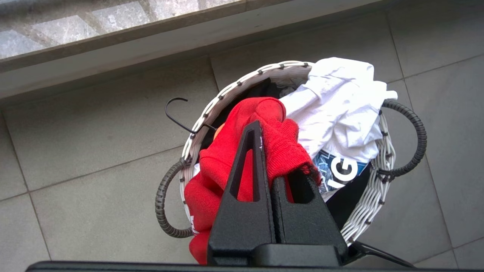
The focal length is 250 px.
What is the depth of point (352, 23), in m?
0.768
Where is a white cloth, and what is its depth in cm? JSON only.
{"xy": [333, 105], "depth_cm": 40.2}
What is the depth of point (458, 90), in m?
0.804
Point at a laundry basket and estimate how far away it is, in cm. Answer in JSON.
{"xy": [291, 69], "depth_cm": 41.4}
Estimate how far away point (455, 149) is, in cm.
80.4
